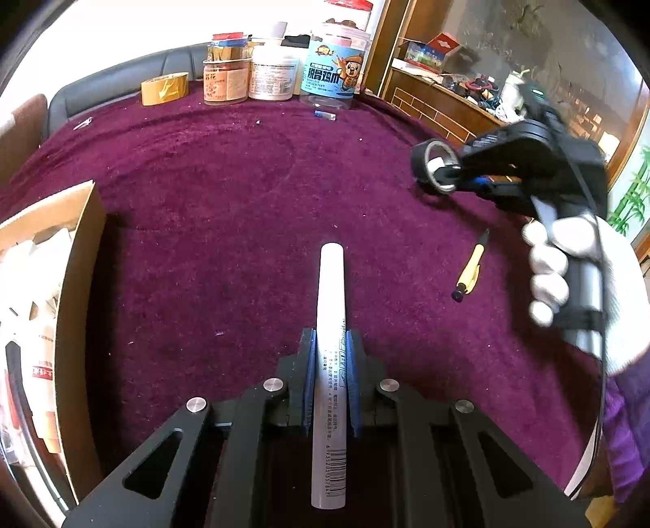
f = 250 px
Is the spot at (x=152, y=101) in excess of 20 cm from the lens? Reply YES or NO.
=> YES.
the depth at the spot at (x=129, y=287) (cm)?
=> About 11.6 cm.
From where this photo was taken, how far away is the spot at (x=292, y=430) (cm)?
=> I'd say 6.3 cm.
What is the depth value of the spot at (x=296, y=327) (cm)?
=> That's 12.9 cm.
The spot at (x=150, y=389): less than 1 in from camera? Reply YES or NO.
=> NO.
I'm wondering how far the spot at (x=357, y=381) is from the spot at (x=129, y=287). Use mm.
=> Around 138 mm, point to point.
